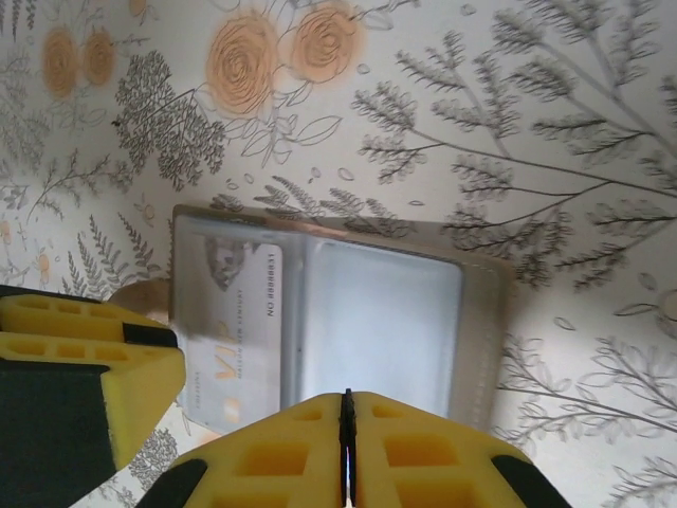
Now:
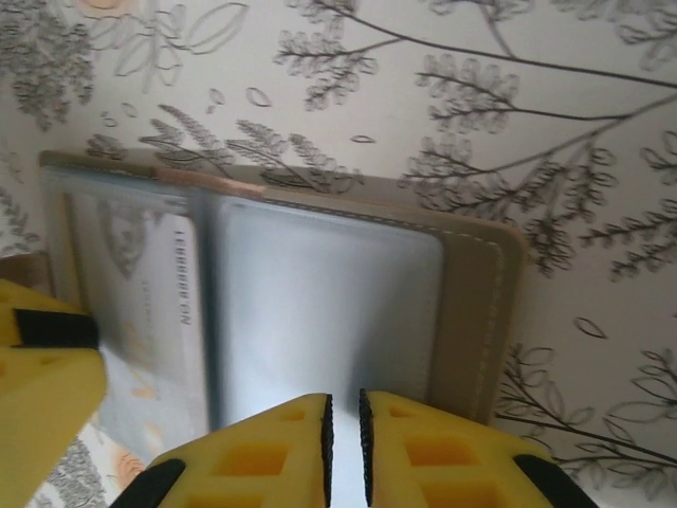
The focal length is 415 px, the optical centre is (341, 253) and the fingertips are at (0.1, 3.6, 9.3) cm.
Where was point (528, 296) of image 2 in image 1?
[524, 304]
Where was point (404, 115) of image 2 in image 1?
[443, 189]
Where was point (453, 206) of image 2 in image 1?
[475, 246]
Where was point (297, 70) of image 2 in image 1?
[374, 159]
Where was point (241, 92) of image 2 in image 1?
[334, 170]
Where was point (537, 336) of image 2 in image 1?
[531, 330]
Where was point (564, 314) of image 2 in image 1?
[548, 315]
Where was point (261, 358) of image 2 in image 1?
[335, 348]
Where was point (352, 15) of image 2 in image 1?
[411, 128]
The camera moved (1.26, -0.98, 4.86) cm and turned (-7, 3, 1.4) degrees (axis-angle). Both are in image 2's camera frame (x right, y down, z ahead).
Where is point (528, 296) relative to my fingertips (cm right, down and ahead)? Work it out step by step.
Match in image 1: (524, 304)
Lens distortion: small
Without the rotation = (524, 304) rotated by (7, -3, -1.4) degrees = (498, 248)
Disparity in y = 248 - 296 = -48 px
Pixels from centre = 248 - 253 = -5 px
Depth = (focal length * move down - pixels from centre * move ahead) / disparity = (415 * (-0.98) - (-5) * 4.86) / (-48) = (-406.7 - (-24.3)) / (-48) = -382.4 / (-48) = 8.0 cm
Right of the camera = (x - centre x) * depth / focal length = (528 - 341) * 8.0 / 415 = 3.6 cm
Down from the camera = (y - centre y) * depth / focal length = (296 - 253) * 8.0 / 415 = 0.8 cm
From the fingertips = (right, down, depth) - fingertips = (3.6, 0.8, 8.0) - (0.1, 3.6, 9.3) = (3.5, -2.8, -1.3) cm
Is that point where the fingertips would close? no
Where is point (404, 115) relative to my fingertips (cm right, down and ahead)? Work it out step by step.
Match in image 1: (443, 189)
Lens distortion: small
Without the rotation = (443, 189) rotated by (7, -3, -1.4) degrees = (420, 135)
Disparity in y = 135 - 115 = 20 px
Pixels from centre = 135 - 253 = -118 px
Depth = (focal length * move down - pixels from centre * move ahead) / disparity = (415 * (-0.98) - (-118) * 4.86) / 20 = (-406.7 - (-573.48)) / 20 = 166.78 / 20 = 8.3 cm
Right of the camera = (x - centre x) * depth / focal length = (404 - 341) * 8.3 / 415 = 1.3 cm
Down from the camera = (y - centre y) * depth / focal length = (115 - 253) * 8.3 / 415 = -2.8 cm
From the fingertips = (right, down, depth) - fingertips = (1.3, -2.8, 8.3) - (0.1, 3.6, 9.3) = (1.2, -6.4, -1.0) cm
Is that point where the fingertips would close? no
